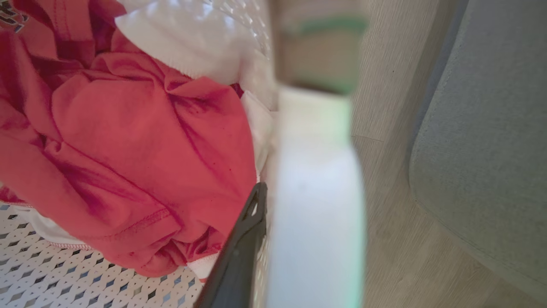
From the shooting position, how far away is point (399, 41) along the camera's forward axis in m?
0.353

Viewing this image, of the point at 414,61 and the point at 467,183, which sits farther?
the point at 414,61

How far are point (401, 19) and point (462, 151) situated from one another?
0.272 metres

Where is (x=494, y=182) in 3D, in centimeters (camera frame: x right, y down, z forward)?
(17.7, 2.5, 16.2)

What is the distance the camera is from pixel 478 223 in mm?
175

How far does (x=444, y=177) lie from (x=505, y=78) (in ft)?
0.328

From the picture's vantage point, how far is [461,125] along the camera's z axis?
0.203 metres

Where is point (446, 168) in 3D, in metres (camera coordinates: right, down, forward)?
(0.176, 0.017, 0.208)

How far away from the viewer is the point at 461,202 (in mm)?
190

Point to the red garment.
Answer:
[128,149]

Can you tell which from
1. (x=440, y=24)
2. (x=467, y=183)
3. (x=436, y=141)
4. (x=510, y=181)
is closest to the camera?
(x=510, y=181)

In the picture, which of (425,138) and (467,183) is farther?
(425,138)

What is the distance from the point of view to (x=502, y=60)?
7.00 inches

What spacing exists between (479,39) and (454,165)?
0.134 meters

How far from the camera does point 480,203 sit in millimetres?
172

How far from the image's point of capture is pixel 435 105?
245 mm

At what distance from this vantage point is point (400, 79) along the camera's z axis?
364mm

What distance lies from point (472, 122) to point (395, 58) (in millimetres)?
216
